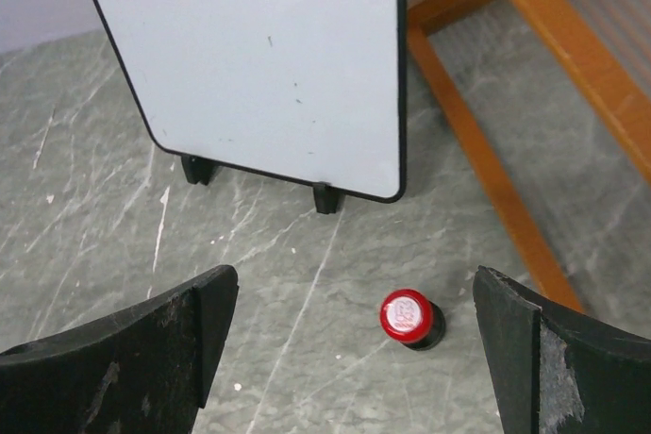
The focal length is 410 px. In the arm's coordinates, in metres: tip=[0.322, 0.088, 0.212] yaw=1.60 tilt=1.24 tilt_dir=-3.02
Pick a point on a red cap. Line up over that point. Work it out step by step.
Red cap: pixel (406, 310)
Spot straight below the gripper: (414, 321)
Error right in the image ≈ -0.006 m
Error up in the image ≈ 0.007 m
Image right, in the arm's axes = (cos(yaw), sin(yaw)) = (cos(1.60), sin(1.60)) = (-0.029, 1.000)
Image up, in the arm's axes = (-sin(yaw), cos(yaw)) = (-1.000, -0.029)
Move = error right · image right + error up · image up = -0.006 · (-0.029, 1.000) + 0.007 · (-1.000, -0.029) = (-0.007, -0.006) m
Goal = tip + move = (0.322, 0.088) + (-0.007, -0.006) = (0.315, 0.082) m
Length of the move = √((-0.007)² + (-0.006)²) = 0.009 m
Lined up to begin with (within 0.02 m)? 0.009 < 0.02, so yes
